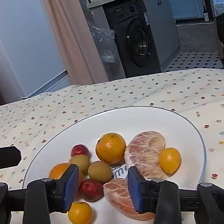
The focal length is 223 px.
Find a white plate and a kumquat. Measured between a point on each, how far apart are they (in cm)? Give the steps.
White plate: at (187, 133), depth ≈ 23.5 cm
Kumquat: at (170, 160), depth ≈ 22.2 cm
Offset across the image ≈ 3.6 cm
Depth offset = 23.5 - 22.2 = 1.3 cm
Distance = √(offset across the image² + depth offset²) = √(3.6² + 1.3²) = 3.8 cm
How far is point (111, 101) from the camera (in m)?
0.435
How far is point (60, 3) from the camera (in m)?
1.141
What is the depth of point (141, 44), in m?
1.875
